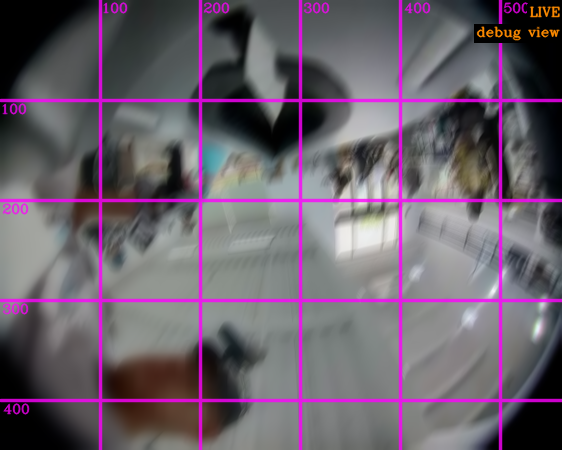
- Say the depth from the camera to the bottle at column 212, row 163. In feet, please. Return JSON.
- {"answer_ft": 0.9}
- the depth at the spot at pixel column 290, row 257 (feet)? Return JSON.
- {"answer_ft": 10.2}
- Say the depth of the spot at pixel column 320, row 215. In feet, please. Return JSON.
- {"answer_ft": 16.4}
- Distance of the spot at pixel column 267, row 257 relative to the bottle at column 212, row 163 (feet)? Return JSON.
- {"answer_ft": 10.4}
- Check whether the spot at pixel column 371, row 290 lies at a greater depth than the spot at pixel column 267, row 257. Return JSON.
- {"answer": true}
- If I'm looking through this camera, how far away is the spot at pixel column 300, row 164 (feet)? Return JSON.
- {"answer_ft": 14.6}
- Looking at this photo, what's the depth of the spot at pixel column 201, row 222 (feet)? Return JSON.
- {"answer_ft": 18.1}
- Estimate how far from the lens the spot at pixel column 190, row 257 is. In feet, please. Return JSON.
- {"answer_ft": 14.3}
